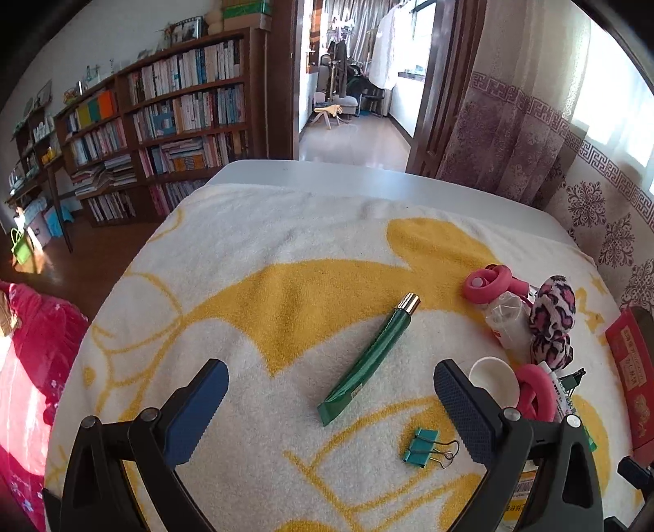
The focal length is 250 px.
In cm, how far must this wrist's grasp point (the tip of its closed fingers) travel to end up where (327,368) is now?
4.7

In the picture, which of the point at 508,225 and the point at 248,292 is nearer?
the point at 248,292

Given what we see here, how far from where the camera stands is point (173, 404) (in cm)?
6.7

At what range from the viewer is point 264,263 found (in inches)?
9.32

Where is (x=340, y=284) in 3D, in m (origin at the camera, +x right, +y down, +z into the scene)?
(0.009, -0.003, 0.227)

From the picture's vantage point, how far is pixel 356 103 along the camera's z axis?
294.2cm

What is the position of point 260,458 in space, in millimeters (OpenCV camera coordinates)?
(-44, 105, 125)

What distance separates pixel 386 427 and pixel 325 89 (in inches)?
157.49

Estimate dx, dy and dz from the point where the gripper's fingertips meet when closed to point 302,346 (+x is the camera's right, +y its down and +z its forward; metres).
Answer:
(-0.021, 0.008, 0.052)

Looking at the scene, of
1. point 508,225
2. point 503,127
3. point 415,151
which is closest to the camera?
point 508,225

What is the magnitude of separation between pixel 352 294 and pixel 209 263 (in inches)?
5.74

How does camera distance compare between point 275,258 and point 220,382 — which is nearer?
point 220,382

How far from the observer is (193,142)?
3.399 feet

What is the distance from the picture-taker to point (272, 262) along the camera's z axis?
0.238 meters

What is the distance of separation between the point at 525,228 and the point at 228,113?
128.6 cm

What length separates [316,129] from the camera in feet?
9.328

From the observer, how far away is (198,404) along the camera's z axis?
3.02 inches

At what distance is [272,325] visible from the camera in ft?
0.630

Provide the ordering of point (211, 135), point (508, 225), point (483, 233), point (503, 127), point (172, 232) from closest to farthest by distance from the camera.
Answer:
point (172, 232) → point (483, 233) → point (508, 225) → point (503, 127) → point (211, 135)

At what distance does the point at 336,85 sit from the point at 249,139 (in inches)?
111.96

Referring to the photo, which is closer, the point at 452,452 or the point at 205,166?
the point at 452,452

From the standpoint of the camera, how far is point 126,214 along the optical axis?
1315 millimetres

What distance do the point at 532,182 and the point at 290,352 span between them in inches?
26.02

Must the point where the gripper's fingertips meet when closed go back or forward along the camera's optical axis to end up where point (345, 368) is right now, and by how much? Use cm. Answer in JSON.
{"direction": "forward", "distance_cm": 4.3}

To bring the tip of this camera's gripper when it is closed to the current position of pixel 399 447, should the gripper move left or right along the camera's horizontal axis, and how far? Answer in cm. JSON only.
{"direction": "right", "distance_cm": 4.5}

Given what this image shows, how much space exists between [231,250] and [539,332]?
0.302 meters

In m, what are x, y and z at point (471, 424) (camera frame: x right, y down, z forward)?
(0.049, 0.048, 0.068)
